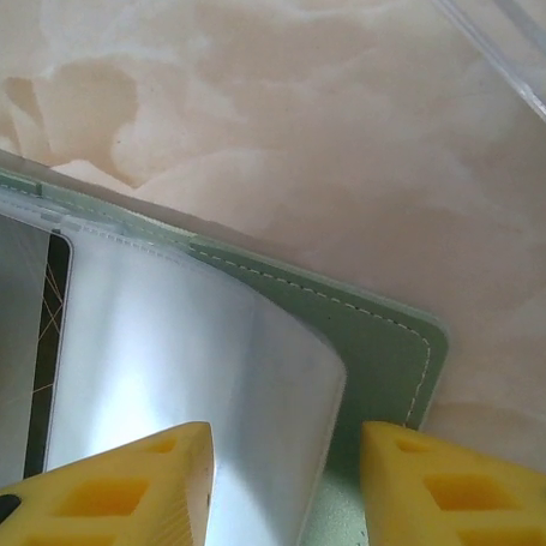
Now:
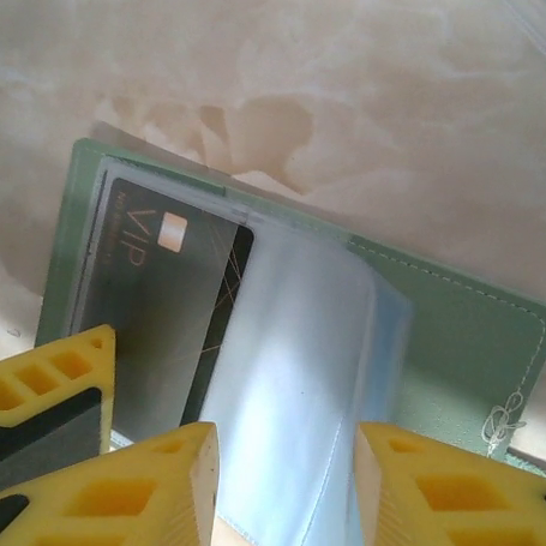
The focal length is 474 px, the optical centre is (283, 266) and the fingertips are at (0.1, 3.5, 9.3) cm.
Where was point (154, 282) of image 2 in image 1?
out of view
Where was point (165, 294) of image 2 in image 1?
out of view
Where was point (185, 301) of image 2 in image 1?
[5, 331]
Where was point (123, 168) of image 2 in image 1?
out of view
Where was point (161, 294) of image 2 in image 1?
out of view
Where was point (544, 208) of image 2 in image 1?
[427, 190]
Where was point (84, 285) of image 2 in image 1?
out of view
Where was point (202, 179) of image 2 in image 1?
[10, 175]
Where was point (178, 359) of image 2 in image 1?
[10, 400]
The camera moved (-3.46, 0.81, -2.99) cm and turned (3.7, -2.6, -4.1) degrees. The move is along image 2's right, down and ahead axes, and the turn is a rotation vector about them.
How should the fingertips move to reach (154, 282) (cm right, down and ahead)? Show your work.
Match in image 1: out of view, so can't triangulate
Depth by eye ≈ 15.3 cm
Right of the camera = (x - centre x) * depth / focal length = (154 - 283) * 15.3 / 474 = -4.2 cm
Down from the camera = (y - centre y) * depth / focal length = (282 - 266) * 15.3 / 474 = 0.5 cm
Offset = (right, down, depth) - fingertips = (-4.2, 0.5, 15.3) - (0.1, 3.5, 9.3) = (-4.3, -3.0, 6.0) cm
Would the fingertips close on that exact spot? no
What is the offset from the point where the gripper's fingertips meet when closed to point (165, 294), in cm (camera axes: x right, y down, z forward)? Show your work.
Match in image 1: out of view, so can't triangulate
Depth by eye ≈ 15.2 cm
Right of the camera = (x - centre x) * depth / focal length = (165 - 283) * 15.2 / 474 = -3.8 cm
Down from the camera = (y - centre y) * depth / focal length = (294 - 266) * 15.2 / 474 = 0.9 cm
Offset = (right, down, depth) - fingertips = (-3.8, 0.9, 15.2) - (0.1, 3.5, 9.3) = (-3.9, -2.6, 5.9) cm
Would the fingertips close on that exact spot? no
